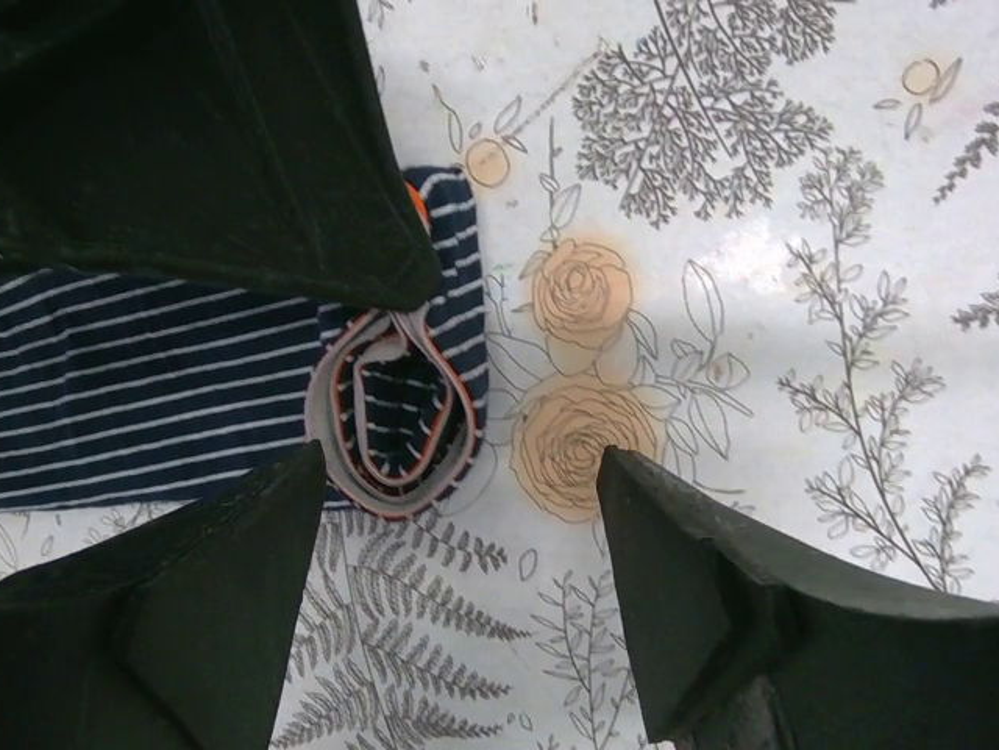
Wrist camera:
forward gap from the fingertips along the tool axis to the striped cloth seen at x=53, y=389: 5 cm
L/R offset from the fingertips to the striped cloth seen at x=53, y=389: left 13 cm
